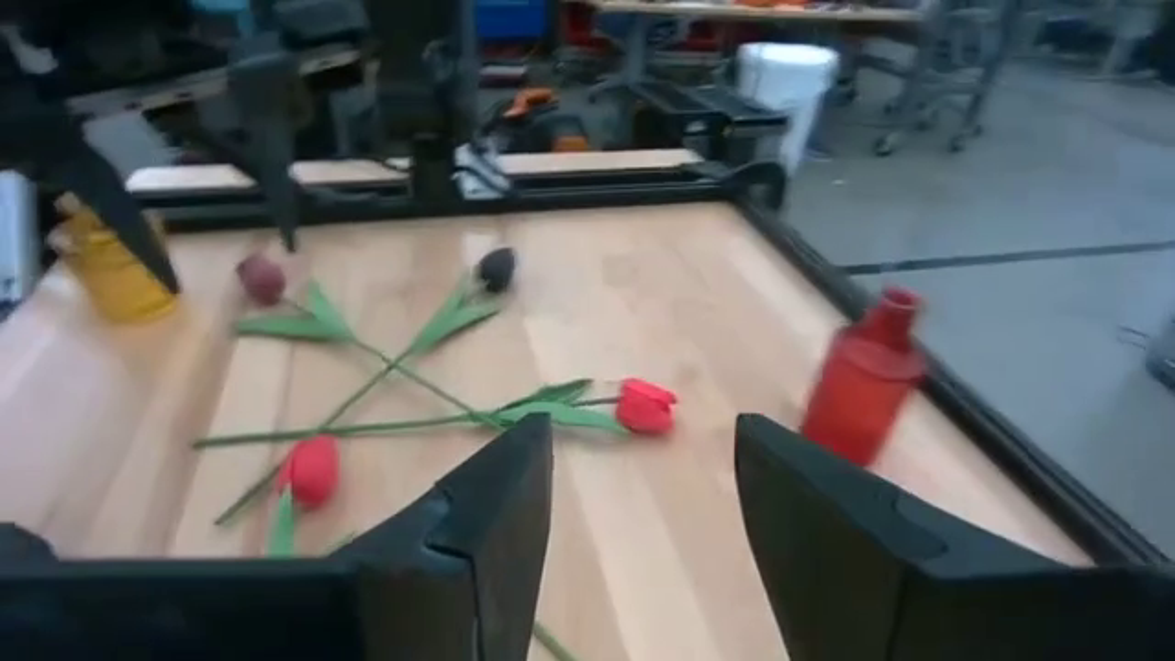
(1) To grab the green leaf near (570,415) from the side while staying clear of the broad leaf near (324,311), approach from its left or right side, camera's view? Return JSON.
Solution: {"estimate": "right"}
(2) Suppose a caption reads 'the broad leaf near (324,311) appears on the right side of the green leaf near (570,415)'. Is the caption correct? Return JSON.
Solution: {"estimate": "no"}
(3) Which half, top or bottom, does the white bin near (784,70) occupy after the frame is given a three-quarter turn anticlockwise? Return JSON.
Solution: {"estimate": "bottom"}
